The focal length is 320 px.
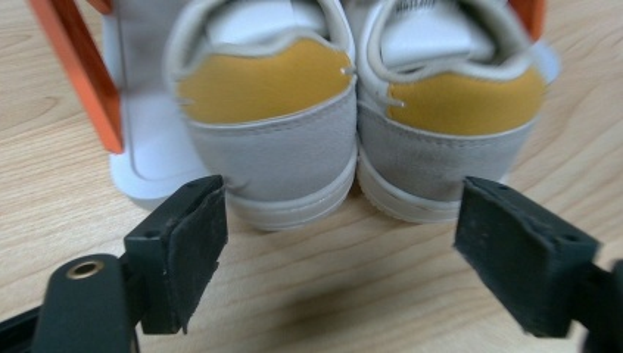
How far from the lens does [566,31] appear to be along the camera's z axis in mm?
210

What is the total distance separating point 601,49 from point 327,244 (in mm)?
217

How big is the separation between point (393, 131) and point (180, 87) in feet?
0.206

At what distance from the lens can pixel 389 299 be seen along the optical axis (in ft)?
0.423

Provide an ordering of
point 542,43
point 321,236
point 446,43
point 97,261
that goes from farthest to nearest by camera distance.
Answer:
point 542,43, point 321,236, point 446,43, point 97,261

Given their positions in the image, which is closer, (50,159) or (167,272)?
(167,272)

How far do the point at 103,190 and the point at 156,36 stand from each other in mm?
100

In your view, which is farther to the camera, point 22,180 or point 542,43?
point 542,43

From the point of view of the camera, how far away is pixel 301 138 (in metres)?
0.097

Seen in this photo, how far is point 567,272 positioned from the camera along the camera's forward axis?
0.204 feet

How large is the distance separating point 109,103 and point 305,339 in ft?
0.460

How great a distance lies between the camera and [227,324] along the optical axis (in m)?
0.124

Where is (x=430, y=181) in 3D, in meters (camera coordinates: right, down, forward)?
(0.038, 0.002, 0.100)

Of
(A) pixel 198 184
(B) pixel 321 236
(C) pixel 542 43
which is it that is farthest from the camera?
(C) pixel 542 43

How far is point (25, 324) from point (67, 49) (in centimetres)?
11.4

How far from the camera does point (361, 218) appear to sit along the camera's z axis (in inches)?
5.73

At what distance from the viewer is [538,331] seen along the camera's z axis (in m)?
0.067

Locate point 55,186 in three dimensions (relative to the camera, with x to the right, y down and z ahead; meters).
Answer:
(-0.123, 0.005, 0.152)

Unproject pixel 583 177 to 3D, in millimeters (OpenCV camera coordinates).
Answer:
(135, 0, 157)

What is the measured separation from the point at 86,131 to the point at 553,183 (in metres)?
0.239

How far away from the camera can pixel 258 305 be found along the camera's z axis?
5.03 inches

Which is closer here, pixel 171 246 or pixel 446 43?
pixel 171 246

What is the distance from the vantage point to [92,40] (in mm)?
148
